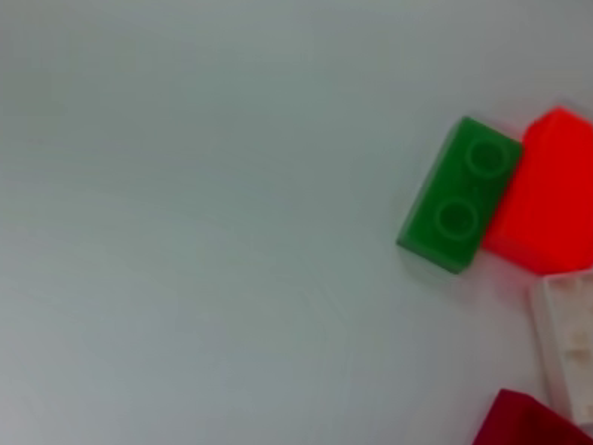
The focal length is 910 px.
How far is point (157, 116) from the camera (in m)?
0.21
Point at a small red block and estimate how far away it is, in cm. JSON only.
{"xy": [543, 230], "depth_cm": 19.7}
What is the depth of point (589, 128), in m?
0.20
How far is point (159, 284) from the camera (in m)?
0.20
